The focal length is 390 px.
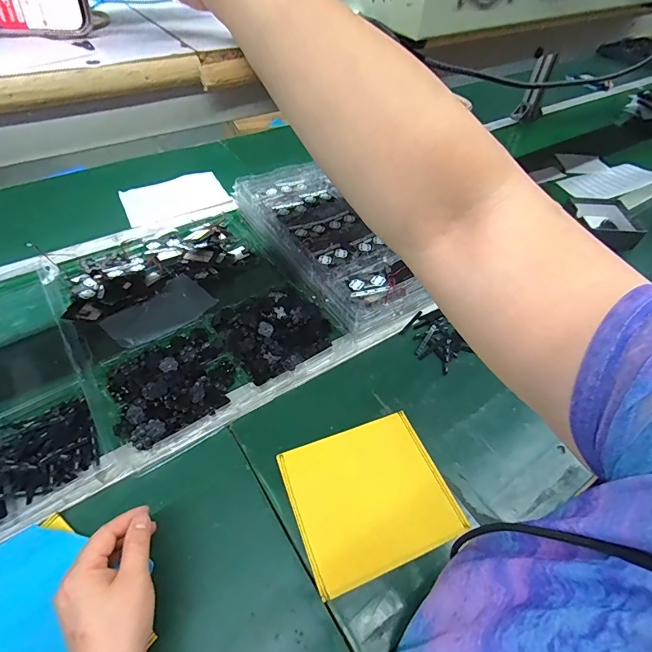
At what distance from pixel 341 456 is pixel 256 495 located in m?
0.105

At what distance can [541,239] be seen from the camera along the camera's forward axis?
21.8 centimetres

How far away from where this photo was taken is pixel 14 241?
820 millimetres

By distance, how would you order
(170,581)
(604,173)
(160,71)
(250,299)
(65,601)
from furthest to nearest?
(604,173), (250,299), (170,581), (65,601), (160,71)

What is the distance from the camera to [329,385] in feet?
1.755

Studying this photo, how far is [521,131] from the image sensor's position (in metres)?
1.213

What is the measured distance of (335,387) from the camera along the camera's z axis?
1.747 feet

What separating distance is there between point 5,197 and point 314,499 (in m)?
0.922

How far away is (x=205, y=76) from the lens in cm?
26.5

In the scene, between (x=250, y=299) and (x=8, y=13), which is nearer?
(x=8, y=13)

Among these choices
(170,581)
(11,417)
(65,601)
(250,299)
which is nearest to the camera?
(65,601)

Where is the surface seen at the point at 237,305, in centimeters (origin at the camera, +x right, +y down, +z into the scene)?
(-13.9, -3.3, 61.0)

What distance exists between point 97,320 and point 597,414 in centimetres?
62.0

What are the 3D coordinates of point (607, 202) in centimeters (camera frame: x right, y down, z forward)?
(57.7, -25.4, 79.5)

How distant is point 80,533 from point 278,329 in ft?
1.061

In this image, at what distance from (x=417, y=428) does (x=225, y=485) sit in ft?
0.800

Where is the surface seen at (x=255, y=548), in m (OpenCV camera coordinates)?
(-0.072, 0.230, 0.401)

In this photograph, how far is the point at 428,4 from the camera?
11.28 inches

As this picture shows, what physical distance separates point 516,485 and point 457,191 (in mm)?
371

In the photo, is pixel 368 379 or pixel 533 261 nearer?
pixel 533 261

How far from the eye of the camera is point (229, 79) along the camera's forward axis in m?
0.270

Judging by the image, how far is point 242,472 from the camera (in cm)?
45.0

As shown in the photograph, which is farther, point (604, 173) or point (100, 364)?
point (604, 173)
